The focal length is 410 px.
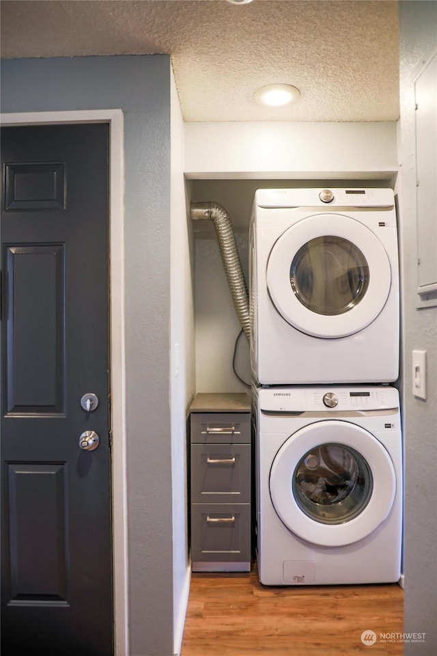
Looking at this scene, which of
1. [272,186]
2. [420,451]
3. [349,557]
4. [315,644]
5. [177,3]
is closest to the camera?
[420,451]

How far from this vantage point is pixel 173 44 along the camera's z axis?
1569mm

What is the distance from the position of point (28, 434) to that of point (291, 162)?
1.84 metres

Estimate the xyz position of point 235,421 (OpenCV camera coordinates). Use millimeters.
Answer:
(92, 497, 2170)

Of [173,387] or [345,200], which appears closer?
[173,387]

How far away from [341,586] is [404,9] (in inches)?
95.6

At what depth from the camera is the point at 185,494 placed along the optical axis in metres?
2.06

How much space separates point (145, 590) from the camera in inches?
61.9

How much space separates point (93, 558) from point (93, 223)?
1.30m

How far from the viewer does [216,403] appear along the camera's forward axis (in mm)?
2285

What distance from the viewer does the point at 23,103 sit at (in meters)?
1.61

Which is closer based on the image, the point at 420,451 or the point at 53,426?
the point at 420,451

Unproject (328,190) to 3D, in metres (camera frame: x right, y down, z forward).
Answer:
(0.56, -0.70, 2.07)

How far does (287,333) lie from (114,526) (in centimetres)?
114

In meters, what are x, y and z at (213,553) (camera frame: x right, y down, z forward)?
(-0.03, 1.18, 2.16)

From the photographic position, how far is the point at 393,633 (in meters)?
1.76

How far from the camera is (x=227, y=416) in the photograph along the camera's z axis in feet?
7.11

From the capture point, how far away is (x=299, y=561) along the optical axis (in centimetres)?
201

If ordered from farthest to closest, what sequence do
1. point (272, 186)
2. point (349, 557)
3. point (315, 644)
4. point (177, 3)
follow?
point (272, 186)
point (349, 557)
point (315, 644)
point (177, 3)

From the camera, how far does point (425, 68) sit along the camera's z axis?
3.51 feet

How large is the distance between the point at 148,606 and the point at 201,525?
0.62 metres

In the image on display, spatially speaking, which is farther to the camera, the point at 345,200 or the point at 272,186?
the point at 272,186

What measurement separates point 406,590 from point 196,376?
5.87 ft
